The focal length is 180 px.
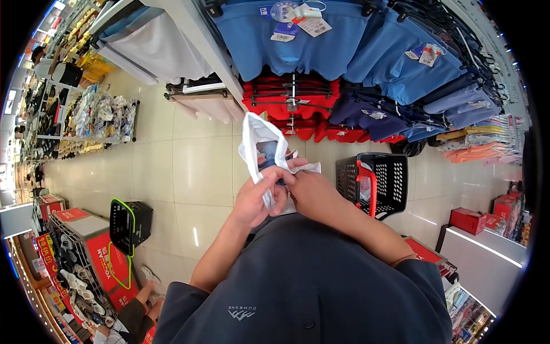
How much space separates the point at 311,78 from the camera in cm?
55.4

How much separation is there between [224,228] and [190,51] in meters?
0.42

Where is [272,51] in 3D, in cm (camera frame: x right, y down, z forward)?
(1.2, -27.1, 33.7)

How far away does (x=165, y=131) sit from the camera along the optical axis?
4.800ft

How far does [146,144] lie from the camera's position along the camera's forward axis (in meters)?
1.48

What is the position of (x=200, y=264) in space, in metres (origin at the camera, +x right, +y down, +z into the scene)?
(-0.146, 0.204, 0.327)

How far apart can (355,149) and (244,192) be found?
1.23 meters

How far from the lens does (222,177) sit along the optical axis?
1.44m

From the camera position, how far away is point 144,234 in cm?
136.1

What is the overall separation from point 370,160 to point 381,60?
1.11m

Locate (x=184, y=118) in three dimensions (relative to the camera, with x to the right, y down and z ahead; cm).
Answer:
(-76.6, -48.0, 145.4)

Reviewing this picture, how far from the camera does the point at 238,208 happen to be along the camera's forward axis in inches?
11.97

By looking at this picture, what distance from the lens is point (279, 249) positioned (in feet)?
0.91

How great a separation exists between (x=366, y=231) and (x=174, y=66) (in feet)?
2.00

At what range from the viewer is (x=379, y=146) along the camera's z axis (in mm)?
1302

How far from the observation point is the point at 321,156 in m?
1.35

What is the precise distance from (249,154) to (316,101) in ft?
1.36
